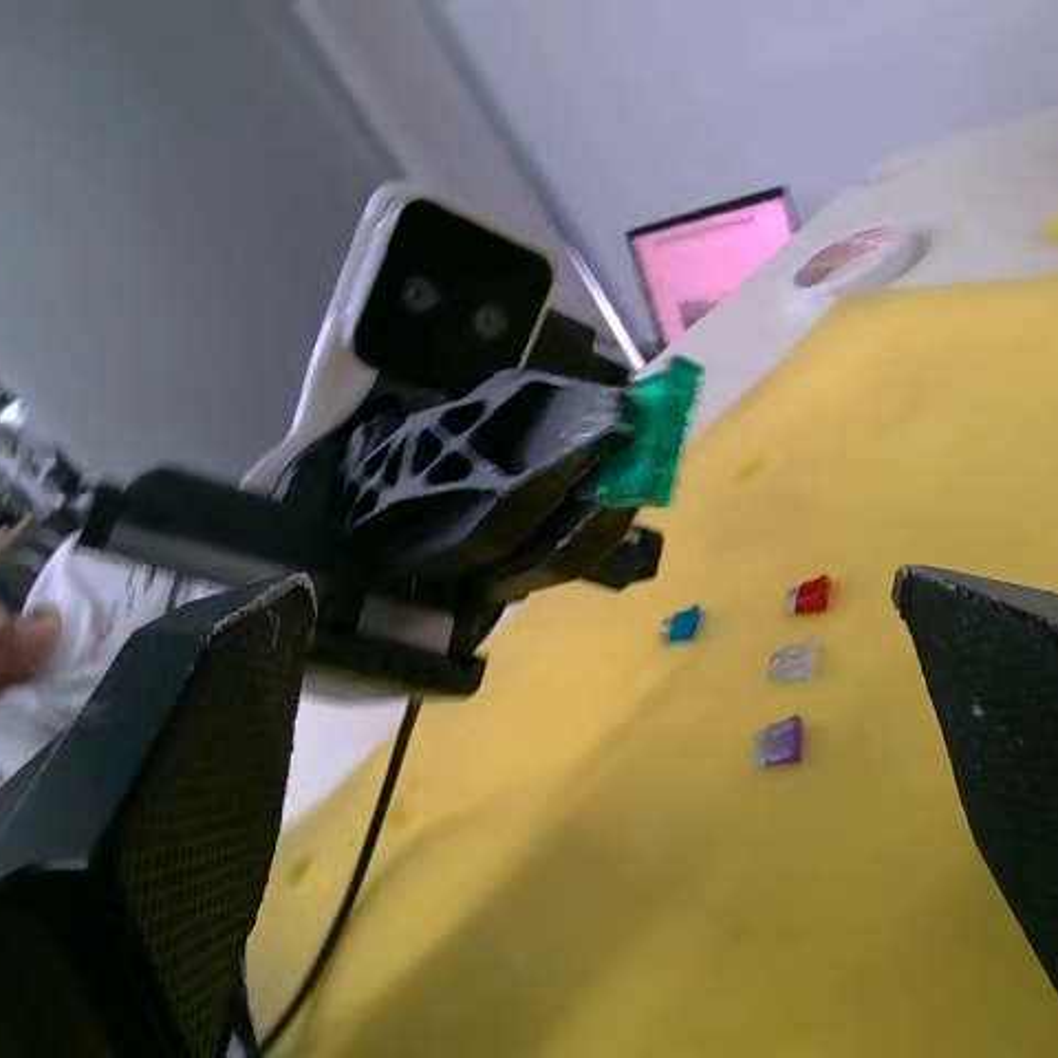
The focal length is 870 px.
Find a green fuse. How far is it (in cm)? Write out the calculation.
Pixel: (640, 474)
Edges: (630, 505), (666, 366)
Size in the image = sqrt((666 - 630)^2 + (505 - 366)^2) = 144 px
Actual size ≈ 1.8 cm
Depth = focal length * actual size / size in the image = 870 * 1.8 / 144 = 10.9 cm
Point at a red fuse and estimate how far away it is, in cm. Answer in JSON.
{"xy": [810, 596], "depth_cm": 35.1}
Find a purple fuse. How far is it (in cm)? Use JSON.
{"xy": [781, 739], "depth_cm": 30.0}
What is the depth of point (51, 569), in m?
1.032
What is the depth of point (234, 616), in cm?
7.9
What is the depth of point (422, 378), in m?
0.202
